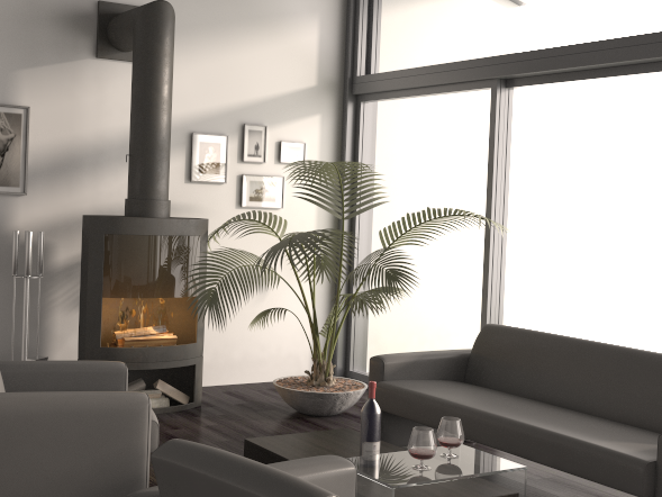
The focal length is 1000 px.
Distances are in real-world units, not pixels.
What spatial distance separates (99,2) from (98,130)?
86 cm

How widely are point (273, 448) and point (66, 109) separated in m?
3.10

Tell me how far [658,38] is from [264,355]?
368 centimetres

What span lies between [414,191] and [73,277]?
2959mm

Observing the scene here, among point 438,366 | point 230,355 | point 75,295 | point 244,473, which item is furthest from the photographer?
point 230,355

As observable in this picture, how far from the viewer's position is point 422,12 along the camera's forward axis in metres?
8.16

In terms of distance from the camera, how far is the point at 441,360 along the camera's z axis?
18.8 ft

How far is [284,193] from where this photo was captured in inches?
297

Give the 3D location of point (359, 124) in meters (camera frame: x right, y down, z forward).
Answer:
(0.22, -0.96, 7.71)

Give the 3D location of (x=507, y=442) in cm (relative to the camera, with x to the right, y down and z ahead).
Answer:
(80, 88, 461)

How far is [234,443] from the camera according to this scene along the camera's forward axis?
5.63 m

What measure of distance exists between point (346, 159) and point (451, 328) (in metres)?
1.83

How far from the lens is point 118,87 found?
675 cm

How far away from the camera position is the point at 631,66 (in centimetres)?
565

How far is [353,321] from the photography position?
25.5 feet

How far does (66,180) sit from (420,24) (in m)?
3.26

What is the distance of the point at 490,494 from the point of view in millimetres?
4007

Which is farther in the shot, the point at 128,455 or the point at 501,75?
the point at 501,75

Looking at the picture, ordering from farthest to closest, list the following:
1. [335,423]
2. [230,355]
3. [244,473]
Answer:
[230,355] > [335,423] > [244,473]

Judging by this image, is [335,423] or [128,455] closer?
[128,455]

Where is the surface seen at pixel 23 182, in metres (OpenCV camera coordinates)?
(-2.01, -0.43, 6.42)

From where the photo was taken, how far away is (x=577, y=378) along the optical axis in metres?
5.15

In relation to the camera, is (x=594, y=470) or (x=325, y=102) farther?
(x=325, y=102)
